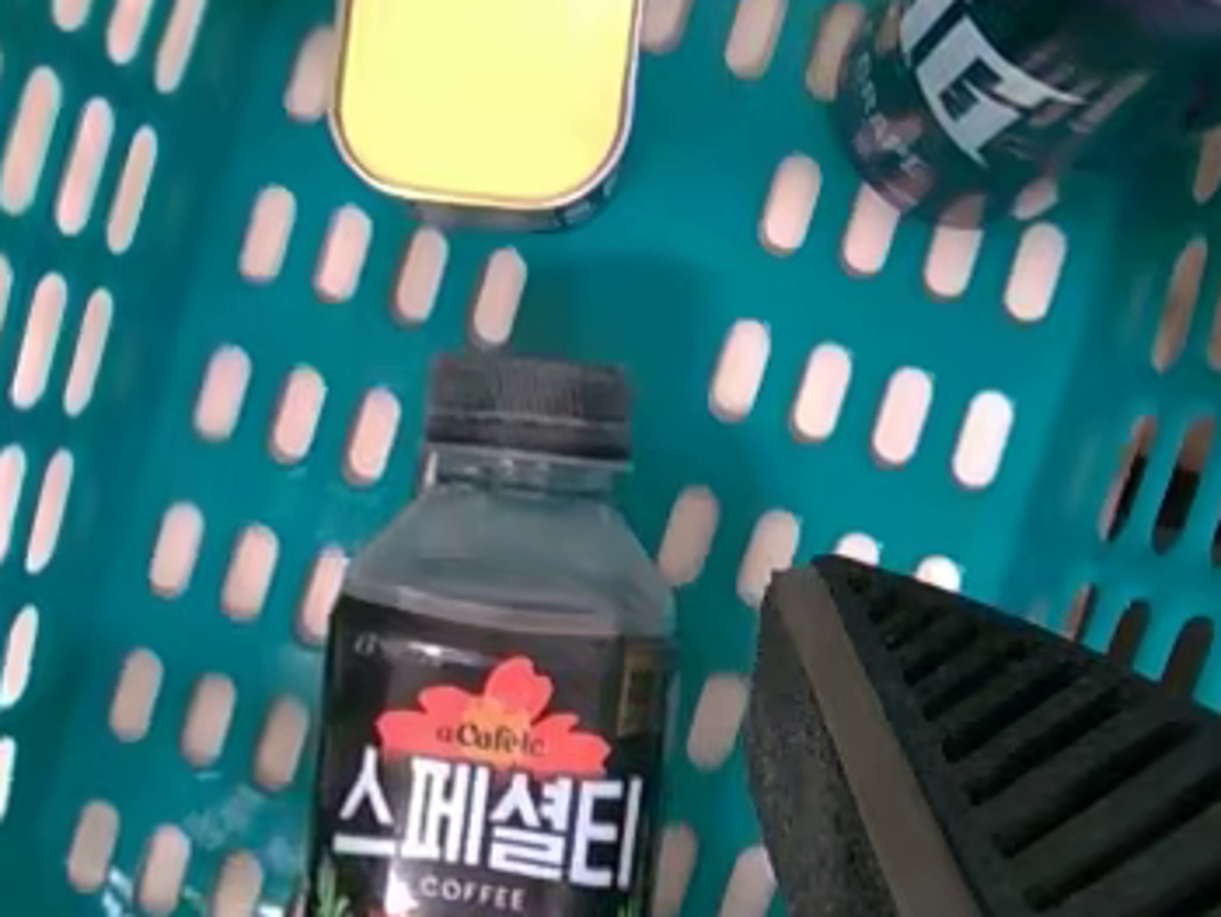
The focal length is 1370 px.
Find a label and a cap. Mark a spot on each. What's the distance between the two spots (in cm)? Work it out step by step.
Label: pixel (483, 758), depth: about 23.4 cm
Cap: pixel (500, 402), depth: about 24.7 cm
Gap across the image: about 6.2 cm
Depth gap = 24.7 - 23.4 = 1.3 cm
Straight-line distance = sqrt(gap across the image^2 + depth gap^2) = sqrt(6.2^2 + 1.3^2) = 6.3 cm
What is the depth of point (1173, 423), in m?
0.243
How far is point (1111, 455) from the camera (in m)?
0.263
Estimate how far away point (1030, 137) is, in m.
0.214
